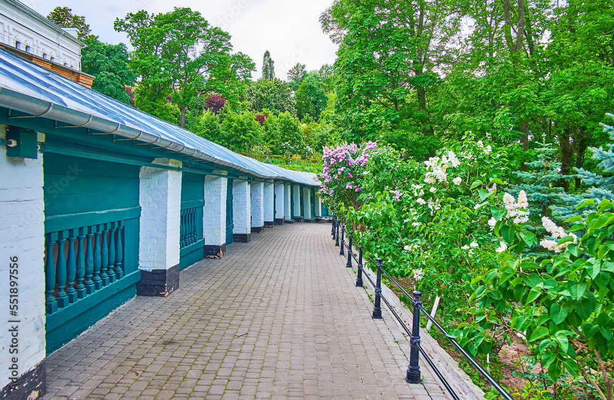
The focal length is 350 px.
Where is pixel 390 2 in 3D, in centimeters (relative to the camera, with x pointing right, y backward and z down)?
(356, -1511, -847)

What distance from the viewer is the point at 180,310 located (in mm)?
5680

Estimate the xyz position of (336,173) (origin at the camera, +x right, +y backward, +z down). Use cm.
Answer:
(92, -1095, -81)

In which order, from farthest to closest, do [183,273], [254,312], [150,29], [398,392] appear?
[150,29] > [183,273] > [254,312] > [398,392]

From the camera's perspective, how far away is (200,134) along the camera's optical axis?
32.8 meters

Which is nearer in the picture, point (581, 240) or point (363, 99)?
point (581, 240)

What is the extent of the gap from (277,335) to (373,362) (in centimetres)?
139

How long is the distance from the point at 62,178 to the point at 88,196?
0.57 m

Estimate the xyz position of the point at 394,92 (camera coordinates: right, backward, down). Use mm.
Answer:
(3440, -13883, -4237)

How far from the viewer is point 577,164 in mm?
13922

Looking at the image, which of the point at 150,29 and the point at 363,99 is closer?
the point at 363,99

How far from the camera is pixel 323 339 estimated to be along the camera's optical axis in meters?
4.74

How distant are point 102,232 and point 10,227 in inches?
91.8

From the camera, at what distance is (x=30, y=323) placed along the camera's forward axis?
310 centimetres

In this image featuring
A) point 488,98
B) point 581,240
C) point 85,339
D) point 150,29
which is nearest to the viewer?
point 581,240

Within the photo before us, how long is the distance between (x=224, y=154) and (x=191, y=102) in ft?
75.8

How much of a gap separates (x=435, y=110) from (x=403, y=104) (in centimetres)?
152

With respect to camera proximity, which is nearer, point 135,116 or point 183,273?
point 135,116

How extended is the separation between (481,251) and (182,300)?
16.0ft

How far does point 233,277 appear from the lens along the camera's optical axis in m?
8.03

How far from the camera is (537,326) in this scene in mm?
2287

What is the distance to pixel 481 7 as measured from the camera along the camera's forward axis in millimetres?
14609

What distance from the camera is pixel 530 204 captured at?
899cm
